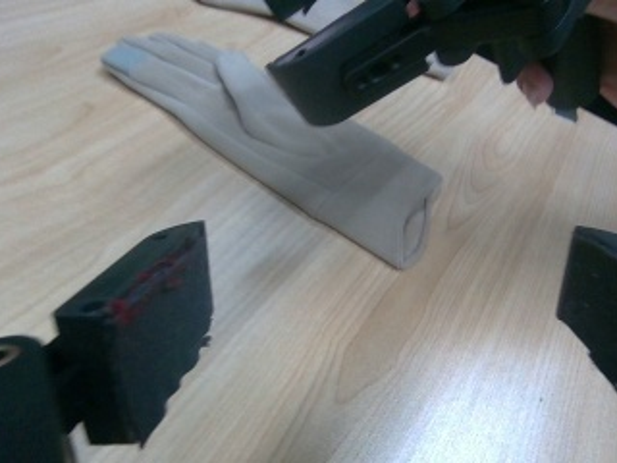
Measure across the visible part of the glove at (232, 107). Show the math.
Real span ≈ 23.9 cm
Endpoints: (121, 40), (427, 225)
Apparent span = sqrt((427 - 121)^2 + (225 - 40)^2) = 358 px
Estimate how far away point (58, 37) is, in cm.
29.3
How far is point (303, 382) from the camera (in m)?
0.181
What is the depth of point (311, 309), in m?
0.204
